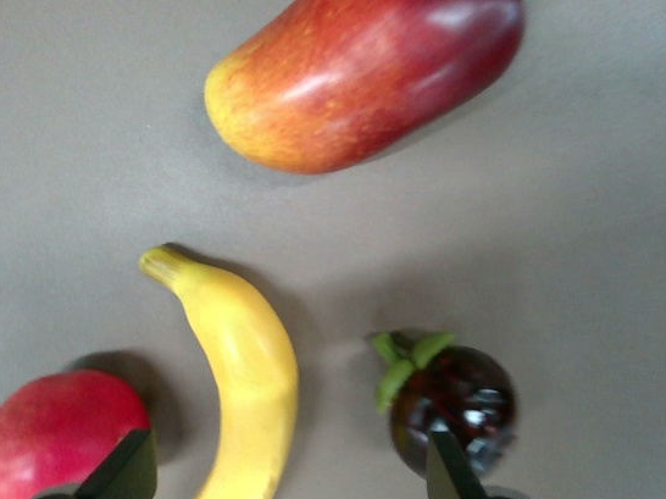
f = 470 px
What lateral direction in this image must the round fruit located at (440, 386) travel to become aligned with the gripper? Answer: left
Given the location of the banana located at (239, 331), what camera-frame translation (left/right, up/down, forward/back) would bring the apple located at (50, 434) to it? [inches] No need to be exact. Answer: right by 3, up by 2, forward by 0
